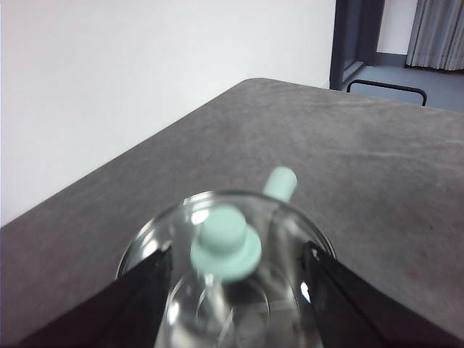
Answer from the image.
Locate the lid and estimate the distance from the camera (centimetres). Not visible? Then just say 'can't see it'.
(225, 243), 22 centimeters

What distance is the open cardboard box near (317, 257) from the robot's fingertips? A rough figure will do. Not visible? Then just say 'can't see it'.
can't see it

